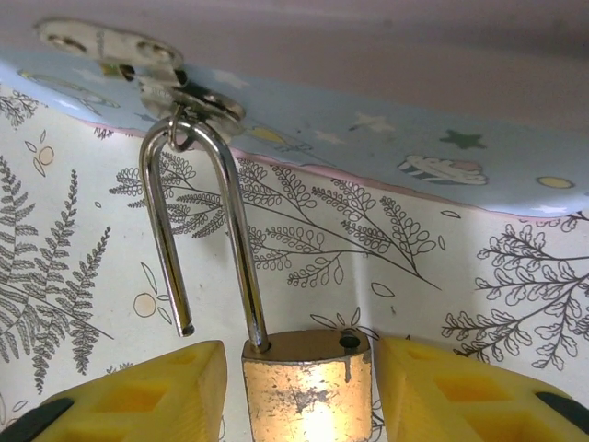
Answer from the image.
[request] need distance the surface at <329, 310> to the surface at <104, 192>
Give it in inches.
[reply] Roughly 3.5 inches.
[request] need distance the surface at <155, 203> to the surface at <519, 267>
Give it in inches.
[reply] Roughly 3.6 inches.
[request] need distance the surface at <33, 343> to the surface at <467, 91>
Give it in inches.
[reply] Roughly 6.1 inches.
